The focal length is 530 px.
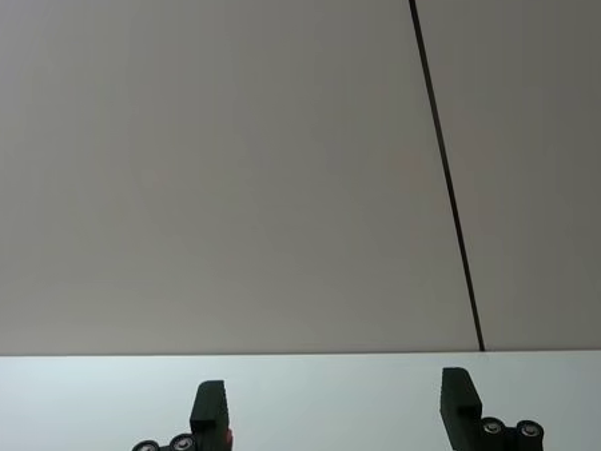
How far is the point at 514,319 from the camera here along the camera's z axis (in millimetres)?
464

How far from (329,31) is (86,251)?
39.2cm

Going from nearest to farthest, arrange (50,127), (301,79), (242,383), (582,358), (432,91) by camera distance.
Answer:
1. (432,91)
2. (301,79)
3. (582,358)
4. (50,127)
5. (242,383)

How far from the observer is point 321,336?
0.560 meters

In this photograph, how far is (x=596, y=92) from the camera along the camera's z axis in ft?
1.113

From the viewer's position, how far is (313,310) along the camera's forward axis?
0.543 meters

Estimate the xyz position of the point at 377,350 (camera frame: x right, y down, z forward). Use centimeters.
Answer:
(8.0, 13.0, 54.3)

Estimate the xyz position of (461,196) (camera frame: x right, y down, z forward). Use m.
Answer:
(0.129, -0.023, 0.418)

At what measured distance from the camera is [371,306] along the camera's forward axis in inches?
20.21

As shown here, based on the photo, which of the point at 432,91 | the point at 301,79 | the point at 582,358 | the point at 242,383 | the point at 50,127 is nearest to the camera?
the point at 432,91

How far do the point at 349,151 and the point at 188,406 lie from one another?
0.334m

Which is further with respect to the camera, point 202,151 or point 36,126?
point 36,126

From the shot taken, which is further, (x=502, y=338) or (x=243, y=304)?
(x=243, y=304)

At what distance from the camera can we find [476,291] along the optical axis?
46.2cm

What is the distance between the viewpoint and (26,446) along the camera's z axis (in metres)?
0.603

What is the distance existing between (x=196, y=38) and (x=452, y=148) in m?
0.221

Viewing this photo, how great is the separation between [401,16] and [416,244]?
0.626ft

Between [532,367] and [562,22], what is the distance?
0.292 meters

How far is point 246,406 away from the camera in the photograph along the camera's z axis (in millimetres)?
543

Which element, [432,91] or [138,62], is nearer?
[432,91]

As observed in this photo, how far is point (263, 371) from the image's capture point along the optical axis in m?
0.578

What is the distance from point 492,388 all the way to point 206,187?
31.9 cm

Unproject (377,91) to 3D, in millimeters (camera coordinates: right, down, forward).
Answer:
(58, -101, 397)
